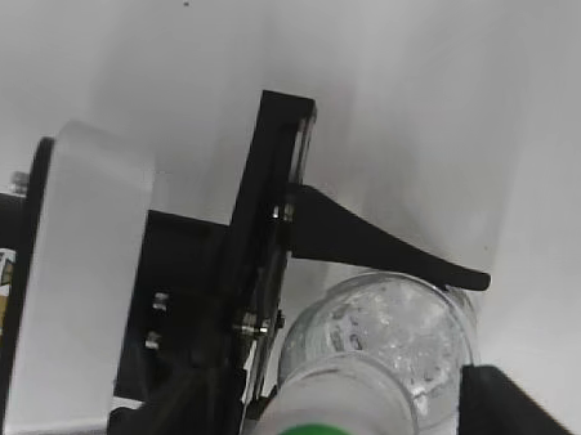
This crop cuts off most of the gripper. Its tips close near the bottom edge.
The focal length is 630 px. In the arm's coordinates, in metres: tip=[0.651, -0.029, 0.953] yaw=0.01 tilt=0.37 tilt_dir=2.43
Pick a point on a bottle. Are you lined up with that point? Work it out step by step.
Bottle: at (365, 406)
Going straight down, the gripper lands at: (334, 415)
Error right in the picture ≈ 0.008 m
Error up in the picture ≈ 0.006 m
Picture right, in the arm's axes = (cos(yaw), sin(yaw)) = (cos(0.01), sin(0.01)) = (1.000, 0.010)
Picture up, in the arm's axes = (-sin(yaw), cos(yaw)) = (-0.010, 1.000)
Move = error right · picture right + error up · picture up = 0.008 · (1.000, 0.010) + 0.006 · (-0.010, 1.000) = (0.008, 0.006) m
Goal = tip + move = (0.651, -0.029) + (0.008, 0.006) = (0.659, -0.023) m
Length of the move = √(0.008² + 0.006²) = 0.010 m
Lined up (within 0.02 m)? 0.010 < 0.02, so yes
